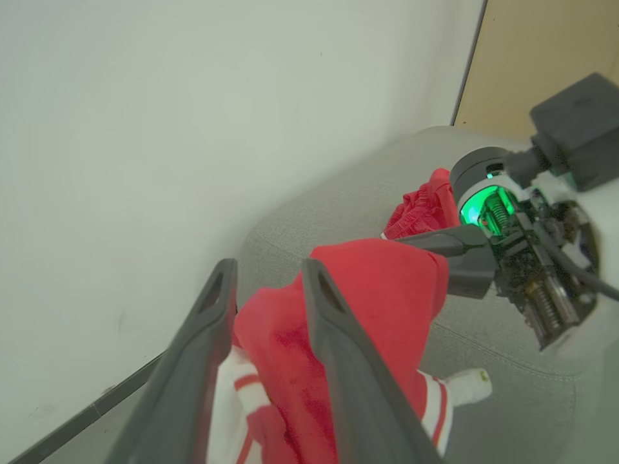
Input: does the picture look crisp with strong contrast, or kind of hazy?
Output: it looks kind of hazy and washed out.
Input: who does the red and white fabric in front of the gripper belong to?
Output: can't tell who owns it just from the photo.
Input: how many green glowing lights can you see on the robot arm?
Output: just one
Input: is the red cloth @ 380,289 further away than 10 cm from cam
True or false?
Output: True.
